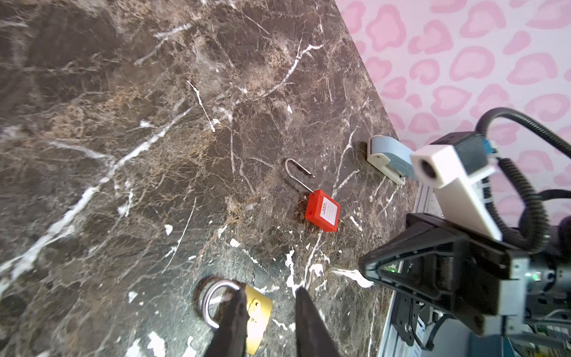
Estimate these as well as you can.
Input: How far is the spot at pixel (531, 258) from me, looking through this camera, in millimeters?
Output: Approx. 209 millimeters.
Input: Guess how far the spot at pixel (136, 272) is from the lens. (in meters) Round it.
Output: Approx. 0.18 meters.
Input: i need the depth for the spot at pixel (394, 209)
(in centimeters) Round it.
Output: Approx. 50 centimeters.
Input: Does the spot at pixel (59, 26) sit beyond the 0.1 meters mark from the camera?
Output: Yes.
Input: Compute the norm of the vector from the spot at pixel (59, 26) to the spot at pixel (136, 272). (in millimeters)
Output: Approx. 191 millimeters.
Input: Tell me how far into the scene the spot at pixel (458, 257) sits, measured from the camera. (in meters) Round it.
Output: Approx. 0.21 meters.
